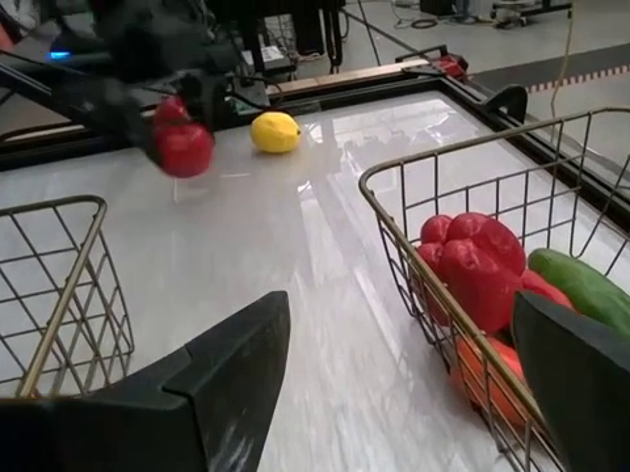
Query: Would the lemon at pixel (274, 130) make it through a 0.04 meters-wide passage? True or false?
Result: False.
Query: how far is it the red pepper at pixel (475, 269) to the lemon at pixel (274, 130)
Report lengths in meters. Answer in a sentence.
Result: Between the red pepper at pixel (475, 269) and the lemon at pixel (274, 130), the distance is 0.382 meters.
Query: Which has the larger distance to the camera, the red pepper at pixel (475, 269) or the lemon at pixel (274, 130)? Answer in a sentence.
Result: Of the pair the red pepper at pixel (475, 269) and the lemon at pixel (274, 130), the one farther out is the lemon.
